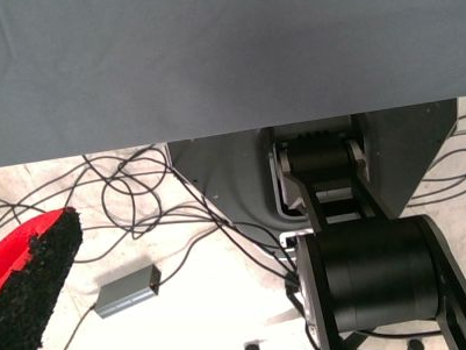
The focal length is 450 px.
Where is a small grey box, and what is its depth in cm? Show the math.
Location: (127, 290)
Opposite edges: (94, 306), (160, 276)
Span in the image = sqrt((160 - 94)^2 + (306 - 276)^2) = 72 px
True span: about 22.5 cm
Distance from the camera = focal length * true span / span in the image = 450 * 22.5 / 72 = 140.6 cm
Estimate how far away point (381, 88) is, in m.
0.266
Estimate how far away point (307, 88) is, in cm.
26.2
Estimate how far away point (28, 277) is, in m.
0.074
